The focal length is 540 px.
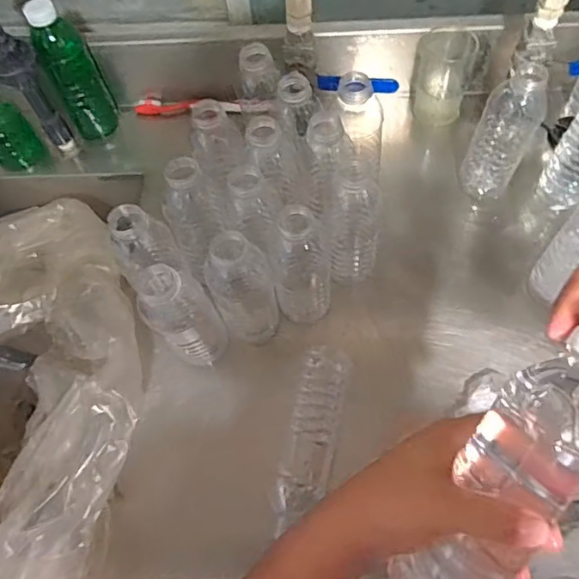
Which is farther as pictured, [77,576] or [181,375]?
[181,375]

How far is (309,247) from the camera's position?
459 mm

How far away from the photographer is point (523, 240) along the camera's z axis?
0.637 m

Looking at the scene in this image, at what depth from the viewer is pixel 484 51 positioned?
63.7cm

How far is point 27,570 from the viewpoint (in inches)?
17.82

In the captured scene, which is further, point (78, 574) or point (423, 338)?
point (423, 338)

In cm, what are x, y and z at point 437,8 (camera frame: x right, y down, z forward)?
(19.2, -36.5, 67.6)

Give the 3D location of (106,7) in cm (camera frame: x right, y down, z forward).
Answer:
(-25.9, -40.0, 75.1)

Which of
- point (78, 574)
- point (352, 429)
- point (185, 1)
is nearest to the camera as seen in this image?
point (78, 574)

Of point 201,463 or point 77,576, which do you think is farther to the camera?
point 201,463

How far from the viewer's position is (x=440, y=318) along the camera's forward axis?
0.577m

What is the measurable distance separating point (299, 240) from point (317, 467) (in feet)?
0.677

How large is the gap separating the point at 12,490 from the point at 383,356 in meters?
0.375

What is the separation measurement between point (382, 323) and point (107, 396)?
11.25 inches

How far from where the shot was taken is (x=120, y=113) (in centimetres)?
73.3

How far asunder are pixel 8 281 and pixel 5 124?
194 mm

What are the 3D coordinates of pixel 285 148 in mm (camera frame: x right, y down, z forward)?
(-4, -139, 521)

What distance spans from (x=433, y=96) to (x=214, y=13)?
334 mm

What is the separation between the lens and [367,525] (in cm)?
29.7

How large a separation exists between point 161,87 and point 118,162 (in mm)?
120

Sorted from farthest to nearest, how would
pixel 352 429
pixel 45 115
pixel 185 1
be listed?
pixel 185 1 > pixel 45 115 > pixel 352 429

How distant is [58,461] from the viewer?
48.2 centimetres

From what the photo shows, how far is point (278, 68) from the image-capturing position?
0.556 metres
